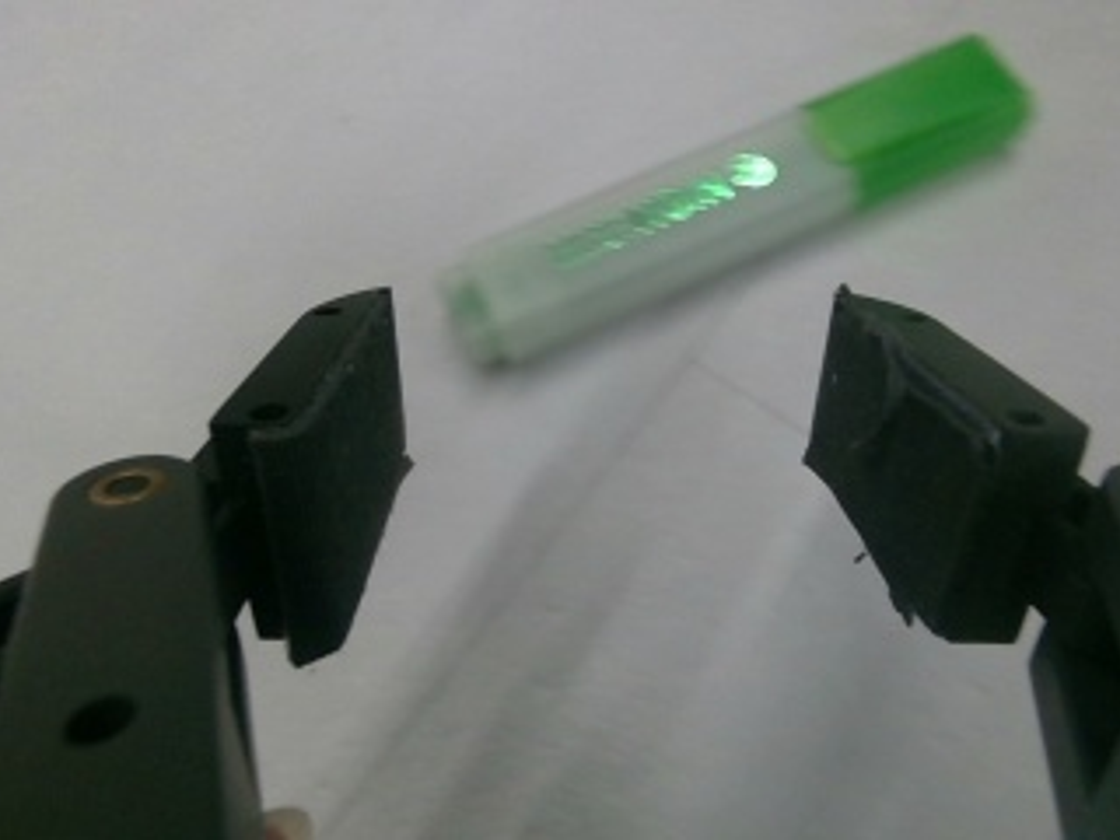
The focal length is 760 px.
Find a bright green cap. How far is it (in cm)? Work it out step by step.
Position in the image: (932, 113)
Endpoints: (831, 157), (1010, 77)
Apparent size = √((1010 - 831)² + (157 - 77)²) = 196 px
Real size ≈ 3.9 cm
Distance from the camera = focal length · real size / apparent size = 760 · 3.9 / 196 = 15.1 cm
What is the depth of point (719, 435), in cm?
14.5
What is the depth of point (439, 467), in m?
0.149
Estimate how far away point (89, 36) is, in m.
0.199
